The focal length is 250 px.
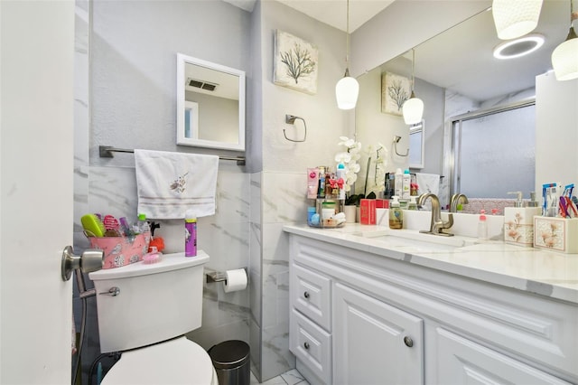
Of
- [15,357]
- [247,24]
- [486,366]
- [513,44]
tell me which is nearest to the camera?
[15,357]

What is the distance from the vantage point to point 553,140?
1.01 m

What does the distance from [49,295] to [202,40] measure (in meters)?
1.59

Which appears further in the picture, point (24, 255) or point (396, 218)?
point (396, 218)

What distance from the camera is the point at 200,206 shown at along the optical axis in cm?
143

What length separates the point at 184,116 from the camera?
145 centimetres

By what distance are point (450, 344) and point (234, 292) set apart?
1.21 m

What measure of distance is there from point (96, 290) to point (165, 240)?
0.38m

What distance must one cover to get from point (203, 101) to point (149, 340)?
4.16 ft

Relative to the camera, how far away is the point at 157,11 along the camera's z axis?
4.66ft

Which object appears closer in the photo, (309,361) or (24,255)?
(24,255)

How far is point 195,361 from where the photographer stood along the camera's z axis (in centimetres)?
100

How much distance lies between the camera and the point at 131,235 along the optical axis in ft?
3.95

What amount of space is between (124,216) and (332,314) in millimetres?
1153

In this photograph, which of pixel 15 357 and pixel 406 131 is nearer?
pixel 15 357

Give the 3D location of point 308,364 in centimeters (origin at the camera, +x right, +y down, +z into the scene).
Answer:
(10, 93, 138)

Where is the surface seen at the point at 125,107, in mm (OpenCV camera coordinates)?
(-858, -444, 1340)

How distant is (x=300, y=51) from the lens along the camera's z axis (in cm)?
167

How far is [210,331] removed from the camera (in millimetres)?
1528

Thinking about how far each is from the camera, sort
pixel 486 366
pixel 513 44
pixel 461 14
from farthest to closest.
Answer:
pixel 461 14, pixel 513 44, pixel 486 366

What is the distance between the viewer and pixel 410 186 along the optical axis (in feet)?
5.16

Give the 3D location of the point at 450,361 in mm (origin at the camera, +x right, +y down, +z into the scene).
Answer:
(481, 505, 760)

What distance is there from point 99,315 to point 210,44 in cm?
155
